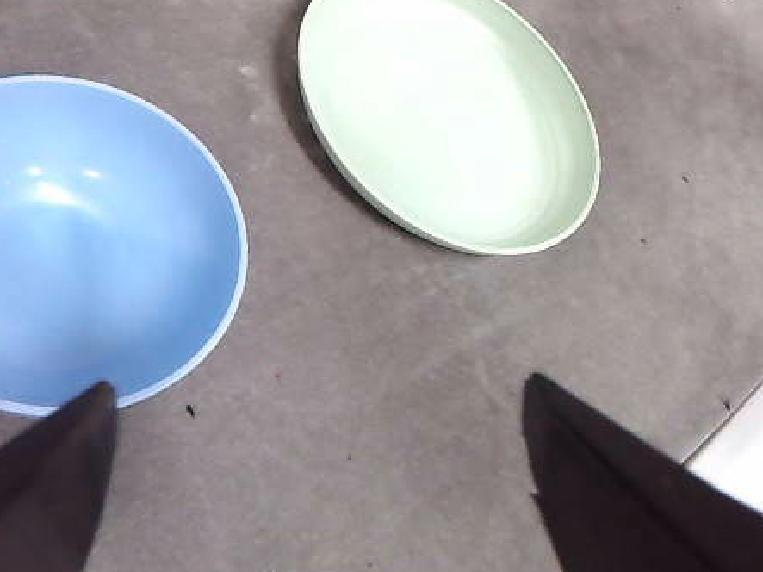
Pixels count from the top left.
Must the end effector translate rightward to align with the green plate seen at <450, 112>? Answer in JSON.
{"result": true}
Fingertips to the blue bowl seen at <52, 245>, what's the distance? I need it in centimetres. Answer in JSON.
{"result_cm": 23.4}
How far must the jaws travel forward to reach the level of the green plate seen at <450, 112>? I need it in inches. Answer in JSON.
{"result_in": 14.3}
